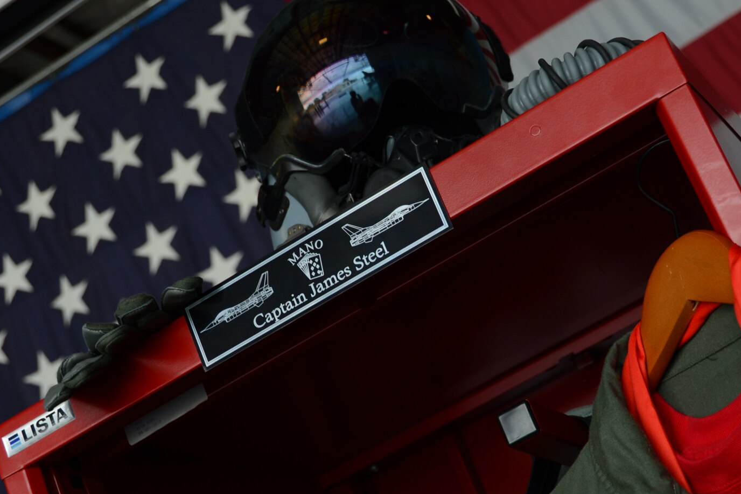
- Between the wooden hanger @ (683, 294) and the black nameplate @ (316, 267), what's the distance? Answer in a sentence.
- My estimate is 12.0 in.
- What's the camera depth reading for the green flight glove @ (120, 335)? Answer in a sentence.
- The depth is 47.2 in.
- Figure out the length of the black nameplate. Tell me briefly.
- Around 9.3 in, longest side.
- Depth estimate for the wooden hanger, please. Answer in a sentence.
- It's 43.5 in away.
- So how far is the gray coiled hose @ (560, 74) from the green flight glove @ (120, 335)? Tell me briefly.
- Just about 17.4 in.
